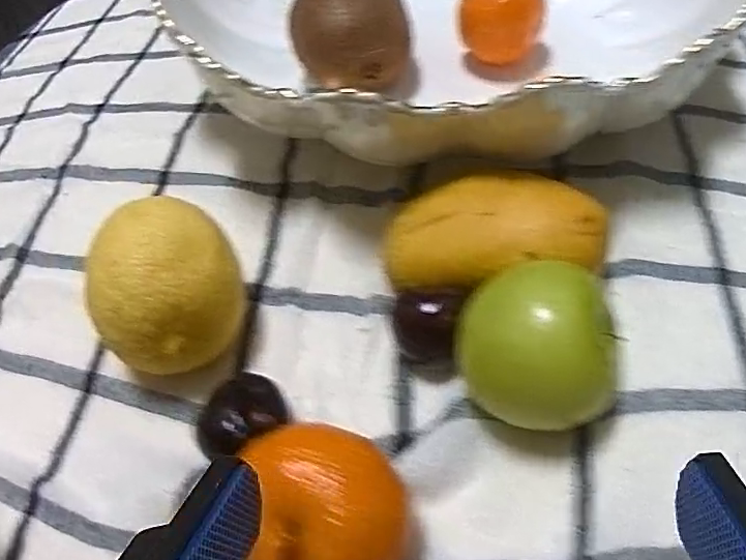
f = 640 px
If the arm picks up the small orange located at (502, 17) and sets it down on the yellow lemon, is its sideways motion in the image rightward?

no

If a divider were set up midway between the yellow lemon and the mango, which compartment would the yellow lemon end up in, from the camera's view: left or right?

left

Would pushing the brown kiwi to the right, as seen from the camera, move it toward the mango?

yes

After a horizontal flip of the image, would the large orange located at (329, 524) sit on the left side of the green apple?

no

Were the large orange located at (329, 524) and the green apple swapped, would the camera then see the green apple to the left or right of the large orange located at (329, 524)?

left

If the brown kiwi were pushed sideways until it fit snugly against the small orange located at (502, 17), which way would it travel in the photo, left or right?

right

